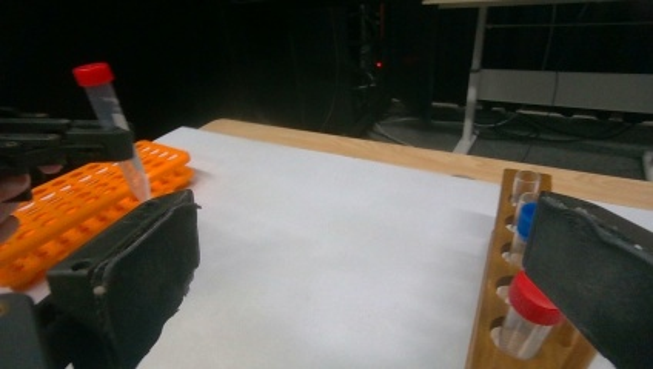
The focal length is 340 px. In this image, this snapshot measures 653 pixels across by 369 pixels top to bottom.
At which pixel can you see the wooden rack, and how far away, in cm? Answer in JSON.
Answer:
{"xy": [493, 306], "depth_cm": 17.8}

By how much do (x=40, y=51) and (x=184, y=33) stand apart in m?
0.541

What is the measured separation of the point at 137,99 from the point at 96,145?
1.076 m

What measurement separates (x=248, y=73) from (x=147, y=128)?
24.20 inches

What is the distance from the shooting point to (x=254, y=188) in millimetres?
463

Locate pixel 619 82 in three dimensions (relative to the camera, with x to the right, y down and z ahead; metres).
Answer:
(1.165, -0.408, 1.312)

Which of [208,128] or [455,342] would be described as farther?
[208,128]

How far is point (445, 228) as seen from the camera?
357 millimetres

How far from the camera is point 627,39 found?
141.1cm

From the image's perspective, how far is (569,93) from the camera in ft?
4.663

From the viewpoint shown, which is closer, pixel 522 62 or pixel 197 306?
pixel 197 306

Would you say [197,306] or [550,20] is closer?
[197,306]

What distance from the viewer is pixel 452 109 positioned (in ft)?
6.939

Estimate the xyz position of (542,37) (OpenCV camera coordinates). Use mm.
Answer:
(1009, -685, 1536)

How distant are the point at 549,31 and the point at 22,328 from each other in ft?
6.386

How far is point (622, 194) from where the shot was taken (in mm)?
396

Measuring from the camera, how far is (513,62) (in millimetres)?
1635

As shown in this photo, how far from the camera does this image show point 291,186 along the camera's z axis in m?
0.456
